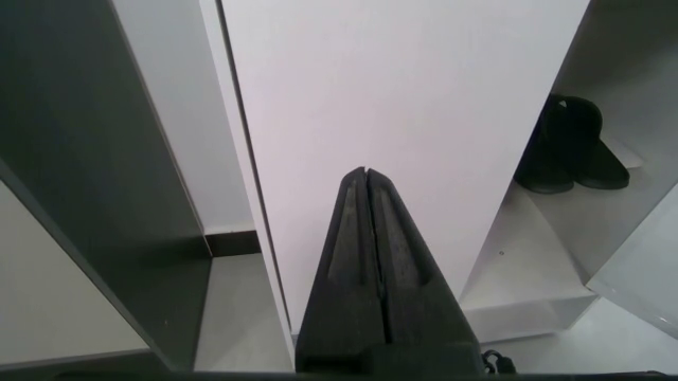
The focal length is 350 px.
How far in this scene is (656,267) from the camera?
470mm

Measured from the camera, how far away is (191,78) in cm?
52.5

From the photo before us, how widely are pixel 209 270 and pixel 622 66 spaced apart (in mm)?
818

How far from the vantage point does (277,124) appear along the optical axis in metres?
0.275

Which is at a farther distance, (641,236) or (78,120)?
(641,236)

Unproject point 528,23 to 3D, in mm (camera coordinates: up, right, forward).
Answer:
(124, 137, 247)

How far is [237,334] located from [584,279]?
619mm

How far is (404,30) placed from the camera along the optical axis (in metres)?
0.238

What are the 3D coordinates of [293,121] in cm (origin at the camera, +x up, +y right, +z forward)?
(5.9, -3.5, 27.5)

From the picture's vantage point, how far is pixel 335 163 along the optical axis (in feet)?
1.017

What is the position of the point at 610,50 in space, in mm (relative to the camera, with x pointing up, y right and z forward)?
(212, 398, 499)

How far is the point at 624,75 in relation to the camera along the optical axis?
0.478 meters

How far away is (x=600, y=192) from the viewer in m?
0.530

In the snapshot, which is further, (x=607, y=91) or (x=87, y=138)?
(x=607, y=91)

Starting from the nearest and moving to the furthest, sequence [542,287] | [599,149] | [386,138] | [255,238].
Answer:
[386,138] → [599,149] → [542,287] → [255,238]

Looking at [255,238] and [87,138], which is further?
[255,238]

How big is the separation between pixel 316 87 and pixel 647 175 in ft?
1.540

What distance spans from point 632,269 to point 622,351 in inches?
10.29

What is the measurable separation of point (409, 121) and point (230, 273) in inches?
23.68

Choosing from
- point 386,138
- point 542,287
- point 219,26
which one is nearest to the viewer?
point 219,26

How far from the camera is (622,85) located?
0.482 m

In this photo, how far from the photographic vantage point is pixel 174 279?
1.895ft

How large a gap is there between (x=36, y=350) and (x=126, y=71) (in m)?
0.396
